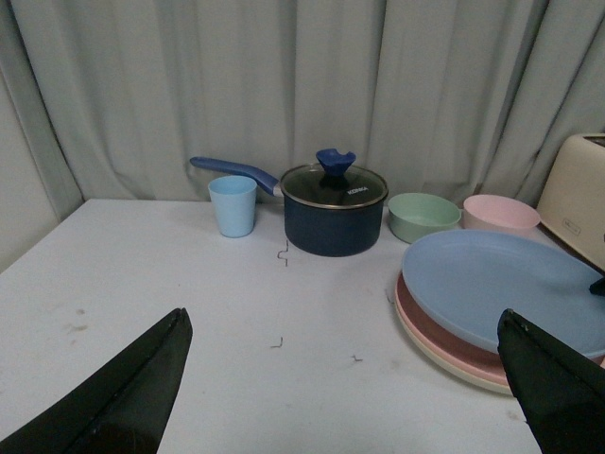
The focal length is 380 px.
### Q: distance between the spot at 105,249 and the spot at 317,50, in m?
~0.443 meters

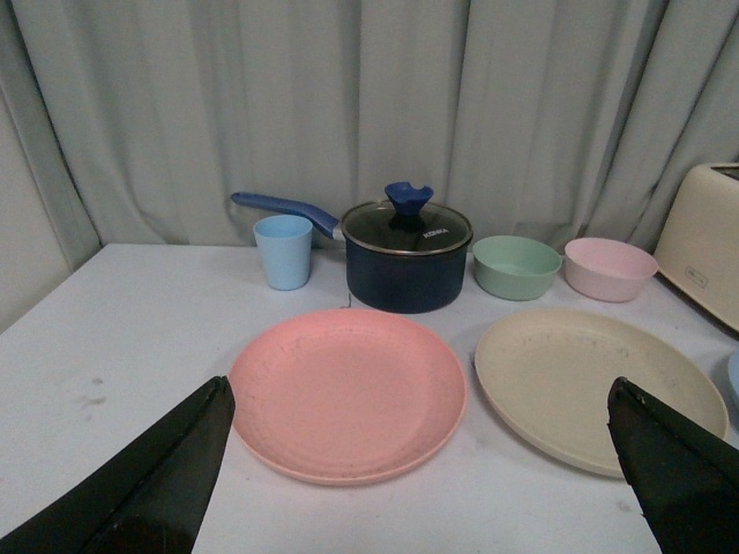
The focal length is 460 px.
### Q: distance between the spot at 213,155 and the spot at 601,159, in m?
~0.527 meters

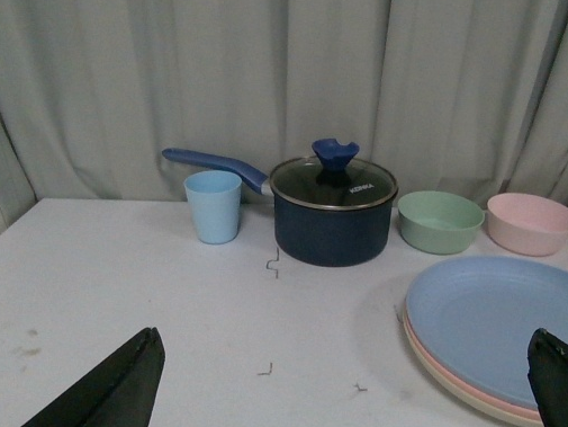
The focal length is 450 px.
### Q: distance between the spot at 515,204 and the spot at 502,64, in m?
~0.207 meters

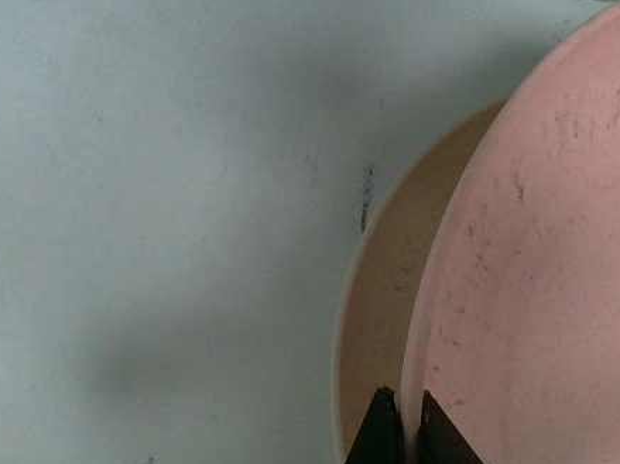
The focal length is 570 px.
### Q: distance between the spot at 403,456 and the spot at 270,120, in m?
~0.155 meters

